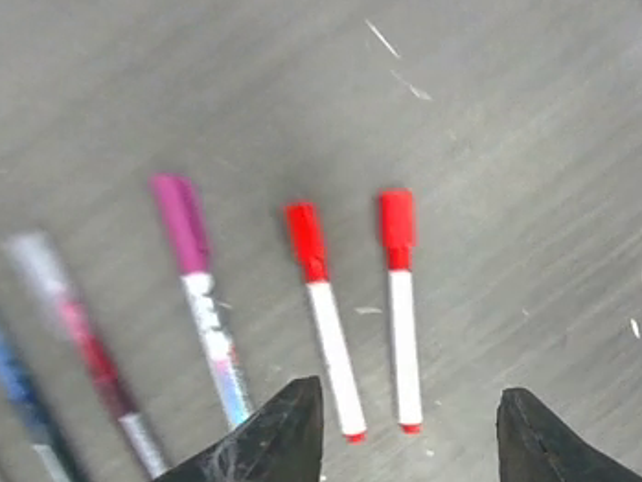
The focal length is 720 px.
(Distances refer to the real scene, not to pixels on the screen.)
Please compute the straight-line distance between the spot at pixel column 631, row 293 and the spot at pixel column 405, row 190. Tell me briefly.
It comes to 11.5 cm.
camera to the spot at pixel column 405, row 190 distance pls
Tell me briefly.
31.0 cm or so.
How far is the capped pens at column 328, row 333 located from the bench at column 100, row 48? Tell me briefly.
approx 14.6 cm
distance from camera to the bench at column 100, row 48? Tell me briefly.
Somewhere near 30.7 cm.
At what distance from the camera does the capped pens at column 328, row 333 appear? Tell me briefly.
Somewhere near 30.4 cm.
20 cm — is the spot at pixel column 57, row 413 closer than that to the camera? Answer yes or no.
No
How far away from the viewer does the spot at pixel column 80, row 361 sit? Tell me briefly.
I'd say 30.7 cm.
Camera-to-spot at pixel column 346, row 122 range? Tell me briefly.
Roughly 31.0 cm.
